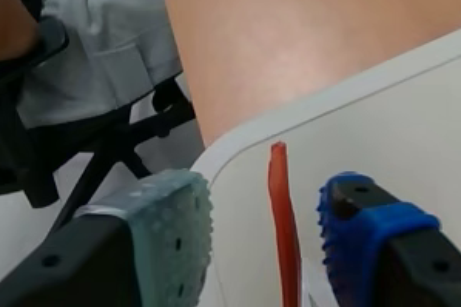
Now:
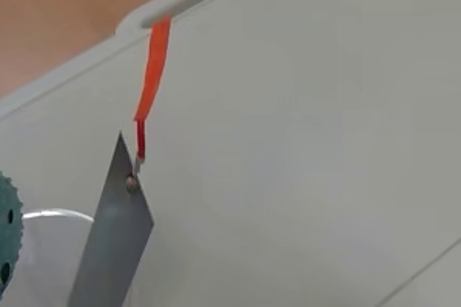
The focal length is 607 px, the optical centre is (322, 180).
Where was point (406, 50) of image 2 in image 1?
out of view
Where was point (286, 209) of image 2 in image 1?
out of view
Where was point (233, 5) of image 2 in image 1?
out of view
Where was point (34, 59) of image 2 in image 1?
[325, 7]
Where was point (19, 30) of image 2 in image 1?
out of view
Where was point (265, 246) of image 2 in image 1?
out of view
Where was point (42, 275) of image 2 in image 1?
out of view
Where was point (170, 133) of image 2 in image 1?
out of view
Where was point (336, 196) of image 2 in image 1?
out of view
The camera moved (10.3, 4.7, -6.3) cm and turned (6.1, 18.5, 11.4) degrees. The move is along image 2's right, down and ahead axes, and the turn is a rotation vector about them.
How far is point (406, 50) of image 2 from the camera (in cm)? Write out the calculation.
In image 1: out of view, so can't triangulate
Estimated depth ≈ 39.7 cm
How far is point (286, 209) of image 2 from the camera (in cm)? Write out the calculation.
In image 1: out of view, so can't triangulate
Estimated depth ≈ 34.0 cm
